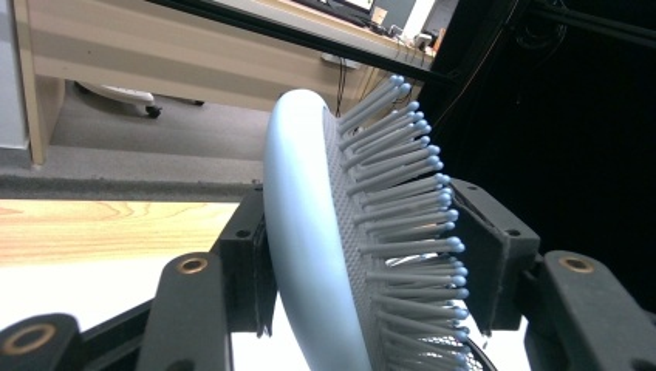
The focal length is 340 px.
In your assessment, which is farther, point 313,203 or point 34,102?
point 34,102

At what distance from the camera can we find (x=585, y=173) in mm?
1083

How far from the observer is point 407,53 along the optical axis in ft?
4.704

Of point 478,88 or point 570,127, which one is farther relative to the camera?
point 478,88

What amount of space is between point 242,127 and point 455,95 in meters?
1.165

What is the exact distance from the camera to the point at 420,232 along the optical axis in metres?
0.082

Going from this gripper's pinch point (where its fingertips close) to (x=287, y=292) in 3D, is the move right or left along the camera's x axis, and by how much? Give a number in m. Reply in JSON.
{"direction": "left", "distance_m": 0.019}

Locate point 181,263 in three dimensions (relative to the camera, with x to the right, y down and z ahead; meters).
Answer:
(-0.031, 0.016, 0.070)

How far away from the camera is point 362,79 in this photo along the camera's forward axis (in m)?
1.452

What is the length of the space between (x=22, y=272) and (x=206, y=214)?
0.157m

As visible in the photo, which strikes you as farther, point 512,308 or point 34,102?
point 34,102

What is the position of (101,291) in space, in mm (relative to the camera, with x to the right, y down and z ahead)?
(-158, 73, 231)

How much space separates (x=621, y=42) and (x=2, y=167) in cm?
197.3

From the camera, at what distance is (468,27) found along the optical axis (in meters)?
1.181

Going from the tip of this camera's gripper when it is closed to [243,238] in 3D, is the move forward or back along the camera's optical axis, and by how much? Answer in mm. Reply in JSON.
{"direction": "back", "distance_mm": 37}

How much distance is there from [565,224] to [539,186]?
0.527 ft

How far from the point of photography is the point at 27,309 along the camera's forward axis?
20.5 cm

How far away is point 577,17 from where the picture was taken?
1.039 meters

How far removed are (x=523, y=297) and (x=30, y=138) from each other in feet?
4.734

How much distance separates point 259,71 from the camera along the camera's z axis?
4.199 feet

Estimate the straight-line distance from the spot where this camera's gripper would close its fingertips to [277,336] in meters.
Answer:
0.179

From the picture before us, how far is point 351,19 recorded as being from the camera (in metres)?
1.435

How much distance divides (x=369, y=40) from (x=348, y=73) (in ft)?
0.488

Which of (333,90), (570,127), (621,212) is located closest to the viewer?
(621,212)

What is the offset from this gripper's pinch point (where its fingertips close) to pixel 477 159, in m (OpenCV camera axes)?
(0.635, -0.119, 1.341)

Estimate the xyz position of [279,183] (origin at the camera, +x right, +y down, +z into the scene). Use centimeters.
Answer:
(-1.1, -0.1, 7.5)

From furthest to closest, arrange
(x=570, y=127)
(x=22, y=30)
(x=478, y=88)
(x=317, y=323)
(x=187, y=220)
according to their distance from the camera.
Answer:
(x=478, y=88) > (x=570, y=127) > (x=22, y=30) > (x=187, y=220) > (x=317, y=323)
